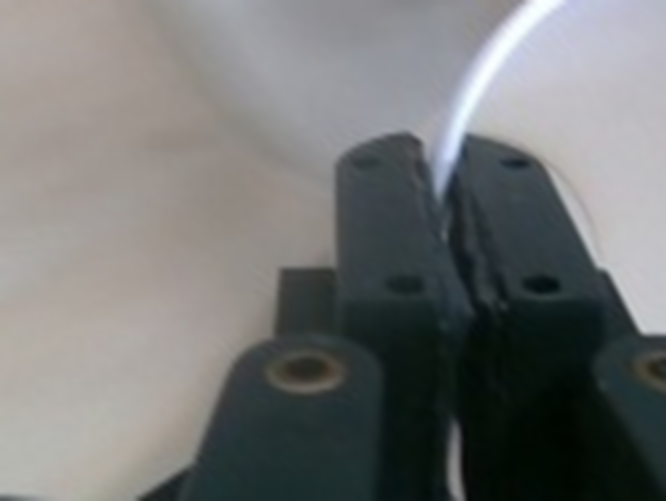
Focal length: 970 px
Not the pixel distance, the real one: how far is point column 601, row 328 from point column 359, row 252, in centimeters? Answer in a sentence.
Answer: The distance from point column 601, row 328 to point column 359, row 252 is 2.3 cm.
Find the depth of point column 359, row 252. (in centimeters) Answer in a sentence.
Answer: The photo places point column 359, row 252 at a depth of 9.1 cm.
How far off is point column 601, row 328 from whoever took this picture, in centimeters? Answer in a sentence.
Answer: Point column 601, row 328 lies at roughly 8.1 cm from the camera.
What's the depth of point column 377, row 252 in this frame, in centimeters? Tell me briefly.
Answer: Point column 377, row 252 is at a depth of 9.1 cm.
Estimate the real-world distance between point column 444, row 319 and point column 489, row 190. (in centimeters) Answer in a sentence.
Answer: The direct distance between point column 444, row 319 and point column 489, row 190 works out to 2.1 cm.
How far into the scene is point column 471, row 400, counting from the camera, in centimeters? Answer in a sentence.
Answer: The distance from the camera to point column 471, row 400 is 8.6 cm.
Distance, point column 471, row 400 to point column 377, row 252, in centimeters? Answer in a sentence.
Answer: The distance of point column 471, row 400 from point column 377, row 252 is about 1.6 cm.
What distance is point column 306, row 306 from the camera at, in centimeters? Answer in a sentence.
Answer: The estimated depth of point column 306, row 306 from the camera is 9.2 cm.
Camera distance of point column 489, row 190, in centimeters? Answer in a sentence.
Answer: The distance from the camera to point column 489, row 190 is 10.1 cm.
